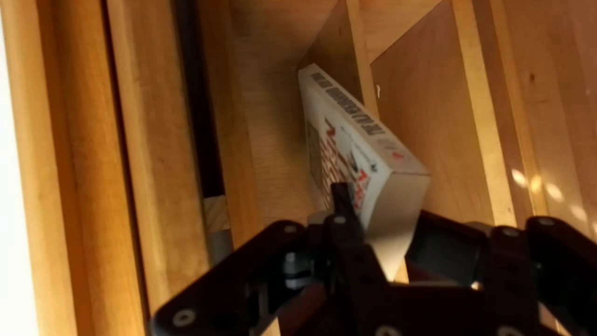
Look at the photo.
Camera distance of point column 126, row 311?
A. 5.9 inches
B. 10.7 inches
A
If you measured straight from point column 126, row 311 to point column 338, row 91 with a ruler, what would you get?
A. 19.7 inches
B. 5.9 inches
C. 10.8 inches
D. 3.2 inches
B
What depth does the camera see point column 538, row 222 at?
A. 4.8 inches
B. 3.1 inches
A
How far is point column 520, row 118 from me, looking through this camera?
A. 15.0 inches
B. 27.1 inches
A
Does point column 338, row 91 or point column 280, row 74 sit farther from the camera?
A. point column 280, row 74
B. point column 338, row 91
A
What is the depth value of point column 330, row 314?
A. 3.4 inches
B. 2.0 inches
A
